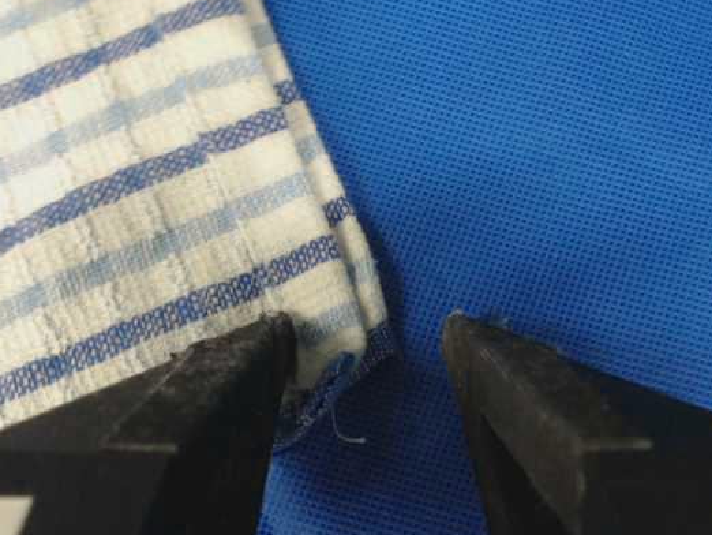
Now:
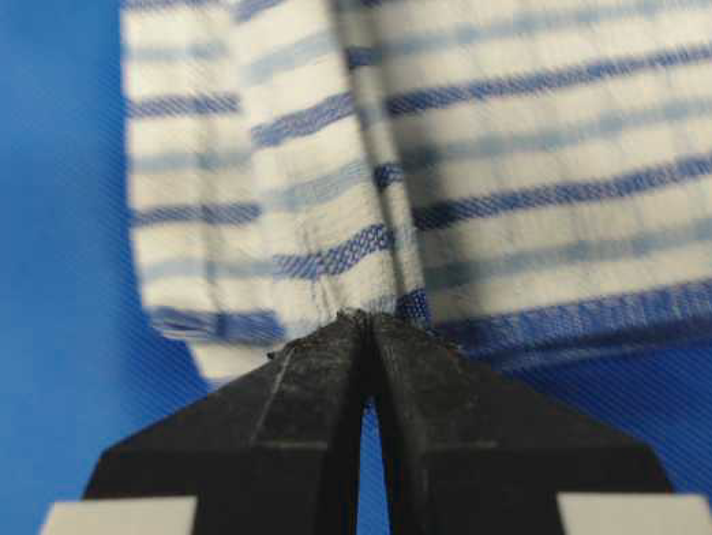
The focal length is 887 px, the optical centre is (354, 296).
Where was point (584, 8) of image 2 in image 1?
out of view
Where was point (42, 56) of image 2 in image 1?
out of view
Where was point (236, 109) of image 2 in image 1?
out of view
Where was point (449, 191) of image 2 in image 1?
out of view
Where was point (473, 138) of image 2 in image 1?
out of view
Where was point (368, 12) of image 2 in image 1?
out of view
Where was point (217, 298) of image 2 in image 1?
out of view
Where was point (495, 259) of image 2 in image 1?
out of view
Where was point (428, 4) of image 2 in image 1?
out of view
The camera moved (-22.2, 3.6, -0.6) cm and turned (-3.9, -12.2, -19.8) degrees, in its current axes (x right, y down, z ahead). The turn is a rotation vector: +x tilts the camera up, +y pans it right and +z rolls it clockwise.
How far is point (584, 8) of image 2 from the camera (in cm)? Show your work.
Same point in image 1: out of view, so can't triangulate
Depth ≈ 19.8 cm
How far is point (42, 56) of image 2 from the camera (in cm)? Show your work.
Same point in image 1: out of view, so can't triangulate
Depth ≈ 22.0 cm
